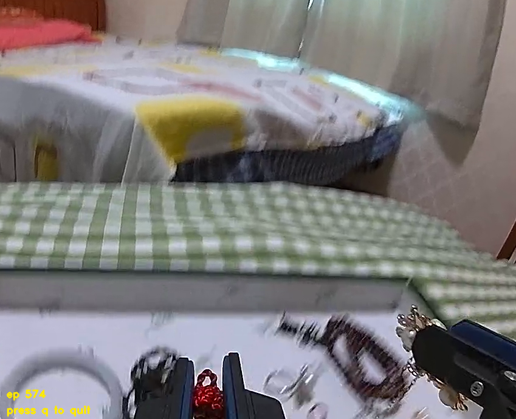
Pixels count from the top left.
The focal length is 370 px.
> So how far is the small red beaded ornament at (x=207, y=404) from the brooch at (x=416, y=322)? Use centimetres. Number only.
9.7
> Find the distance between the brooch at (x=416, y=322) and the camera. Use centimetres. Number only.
14.8
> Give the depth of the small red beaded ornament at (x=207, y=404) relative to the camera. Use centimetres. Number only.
10.5
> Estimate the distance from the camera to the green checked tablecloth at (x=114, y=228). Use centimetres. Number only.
32.1
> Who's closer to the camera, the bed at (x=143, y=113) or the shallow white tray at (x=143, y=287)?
shallow white tray
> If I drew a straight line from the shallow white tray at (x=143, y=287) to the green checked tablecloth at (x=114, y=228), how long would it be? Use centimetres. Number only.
11.5
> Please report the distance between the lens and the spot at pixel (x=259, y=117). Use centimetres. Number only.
68.0
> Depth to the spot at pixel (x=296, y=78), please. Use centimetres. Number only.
139.0
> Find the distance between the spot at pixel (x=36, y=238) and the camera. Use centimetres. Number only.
28.3
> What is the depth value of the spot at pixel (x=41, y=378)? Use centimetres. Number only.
16.4
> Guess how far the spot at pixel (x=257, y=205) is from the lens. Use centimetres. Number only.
45.3
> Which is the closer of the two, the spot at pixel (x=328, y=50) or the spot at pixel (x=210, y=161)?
spot at pixel (x=210, y=161)
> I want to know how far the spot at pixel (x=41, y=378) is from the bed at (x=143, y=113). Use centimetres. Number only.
38.0
